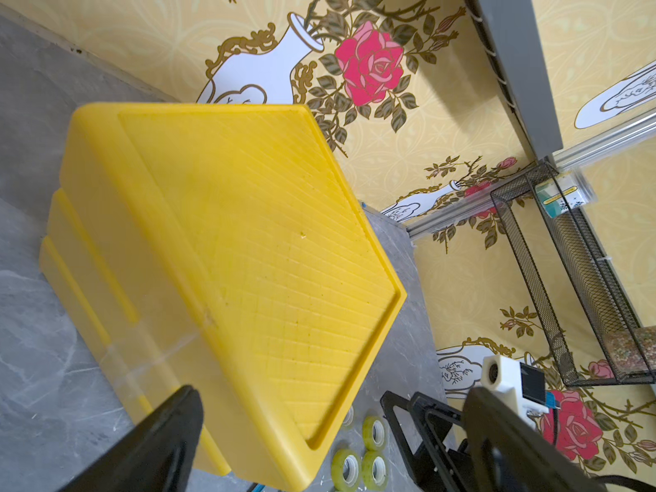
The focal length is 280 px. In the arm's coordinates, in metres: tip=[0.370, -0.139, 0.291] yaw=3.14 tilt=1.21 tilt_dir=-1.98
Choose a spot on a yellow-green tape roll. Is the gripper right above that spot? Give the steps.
Yellow-green tape roll: pixel (344, 461)
Spot straight below the gripper: (114, 423)
Gap right in the picture ~ 0.321 m
Gap up in the picture ~ -0.042 m
Picture right, in the arm's axes = (cos(yaw), sin(yaw)) = (cos(3.14), sin(3.14)) = (-1.000, 0.002)
Picture up, in the arm's axes = (-sin(yaw), cos(yaw)) = (-0.002, -1.000)
Move = gap right * picture right + gap up * picture up = 0.321 * (-1.000, 0.002) + (-0.042) * (-0.002, -1.000) = (-0.321, 0.043) m
New position = tip + move = (0.370, -0.139) + (-0.321, 0.043) = (0.049, -0.096) m
Length of the move = sqrt((-0.321)**2 + 0.043**2) = 0.324 m
Lined up (within 0.02 m)? 0.324 >= 0.02, so no
